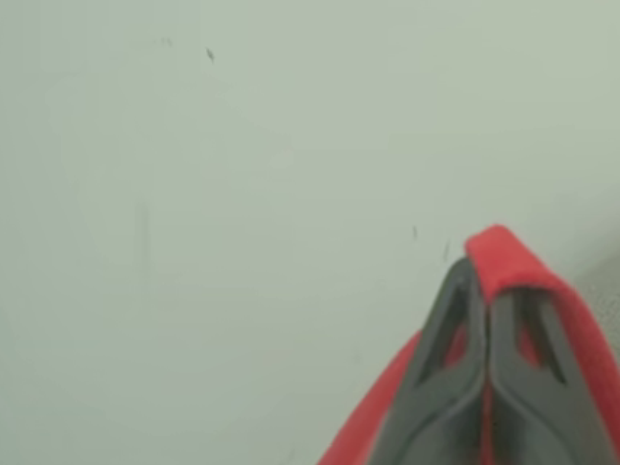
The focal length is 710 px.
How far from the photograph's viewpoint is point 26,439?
588 millimetres

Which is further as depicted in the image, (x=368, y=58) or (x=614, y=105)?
(x=614, y=105)

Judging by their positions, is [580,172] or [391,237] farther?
[580,172]

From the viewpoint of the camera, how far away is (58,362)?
0.586 meters

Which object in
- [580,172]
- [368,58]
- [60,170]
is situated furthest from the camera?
[580,172]

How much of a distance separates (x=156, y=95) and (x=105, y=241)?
118 millimetres

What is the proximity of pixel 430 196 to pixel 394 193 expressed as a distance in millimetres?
45

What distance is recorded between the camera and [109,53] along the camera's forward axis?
0.554 metres

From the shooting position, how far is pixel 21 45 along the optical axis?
0.528 m

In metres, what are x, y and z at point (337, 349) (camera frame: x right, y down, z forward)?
(0.029, 0.115, 0.703)

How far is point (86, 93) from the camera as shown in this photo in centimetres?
55.4

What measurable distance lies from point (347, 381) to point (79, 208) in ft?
0.987

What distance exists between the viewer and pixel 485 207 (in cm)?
75.1

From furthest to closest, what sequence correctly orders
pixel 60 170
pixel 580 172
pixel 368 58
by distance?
pixel 580 172 > pixel 368 58 > pixel 60 170

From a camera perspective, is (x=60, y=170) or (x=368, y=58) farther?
(x=368, y=58)

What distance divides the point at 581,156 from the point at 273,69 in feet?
1.333

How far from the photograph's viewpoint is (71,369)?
59.2 cm

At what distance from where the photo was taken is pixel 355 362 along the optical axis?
2.344ft

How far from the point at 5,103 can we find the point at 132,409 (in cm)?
25.5

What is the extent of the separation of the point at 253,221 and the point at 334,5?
0.200 meters

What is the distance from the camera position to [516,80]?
2.404 ft

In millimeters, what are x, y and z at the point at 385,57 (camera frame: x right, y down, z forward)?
(71, -163, 656)

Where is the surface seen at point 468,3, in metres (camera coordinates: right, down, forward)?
(0.155, -0.227, 0.683)
